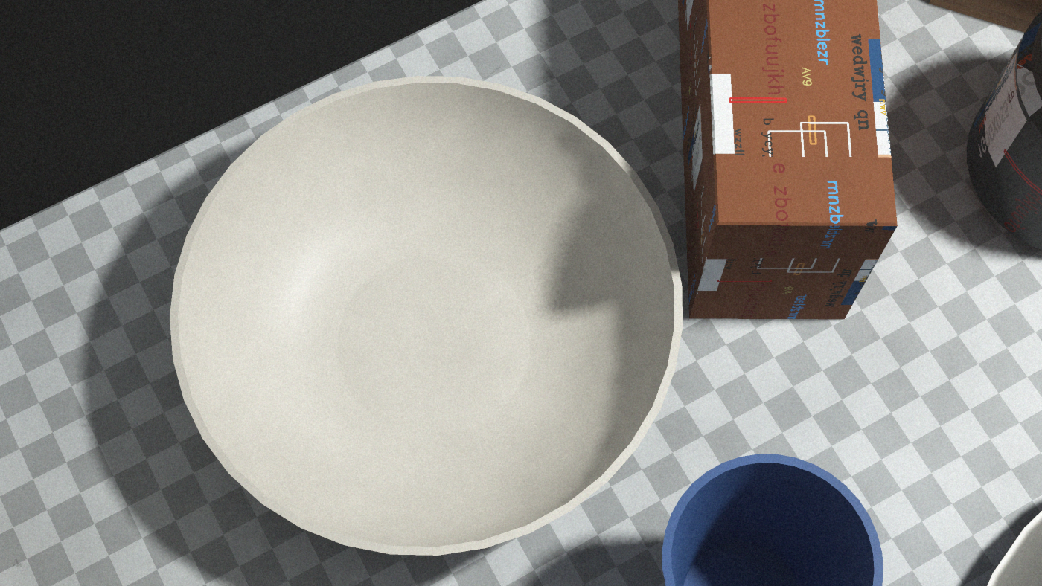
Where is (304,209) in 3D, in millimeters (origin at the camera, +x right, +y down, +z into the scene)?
(-86, -33, 596)

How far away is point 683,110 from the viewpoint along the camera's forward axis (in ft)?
2.052

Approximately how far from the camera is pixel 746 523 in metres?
0.547

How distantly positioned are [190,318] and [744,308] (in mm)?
212

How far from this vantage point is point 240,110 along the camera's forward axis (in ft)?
5.432

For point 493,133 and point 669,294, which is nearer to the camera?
point 669,294

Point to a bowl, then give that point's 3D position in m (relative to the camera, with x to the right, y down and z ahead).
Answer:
(426, 315), at (-0.038, 0.009, 0.597)

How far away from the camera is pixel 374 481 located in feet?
1.854

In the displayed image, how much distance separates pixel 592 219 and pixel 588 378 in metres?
0.063

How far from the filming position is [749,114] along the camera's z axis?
52.7cm

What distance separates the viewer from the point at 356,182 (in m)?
0.602

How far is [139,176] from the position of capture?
624 millimetres

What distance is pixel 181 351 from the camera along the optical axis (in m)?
0.543

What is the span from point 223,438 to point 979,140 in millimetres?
317

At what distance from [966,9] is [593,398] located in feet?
0.793

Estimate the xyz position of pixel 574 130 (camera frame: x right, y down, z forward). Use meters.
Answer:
(0.021, -0.062, 0.577)
